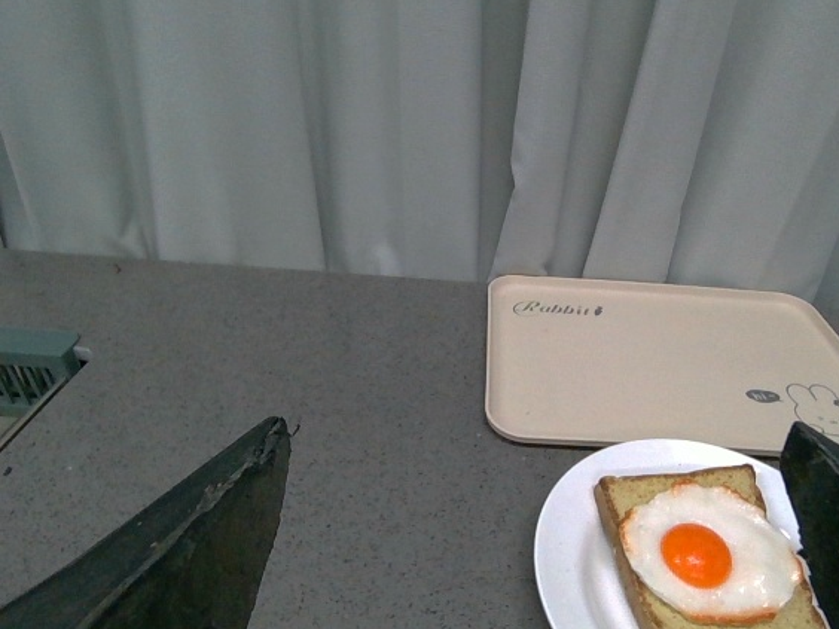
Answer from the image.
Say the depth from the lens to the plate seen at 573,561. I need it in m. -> Around 0.373m
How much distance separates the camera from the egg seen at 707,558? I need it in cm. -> Around 35.1cm
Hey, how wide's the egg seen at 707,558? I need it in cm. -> Around 9.4cm
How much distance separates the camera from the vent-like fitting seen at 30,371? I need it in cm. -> Around 53.3cm
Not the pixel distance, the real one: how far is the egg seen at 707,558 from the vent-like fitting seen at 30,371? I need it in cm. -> Around 58.0cm
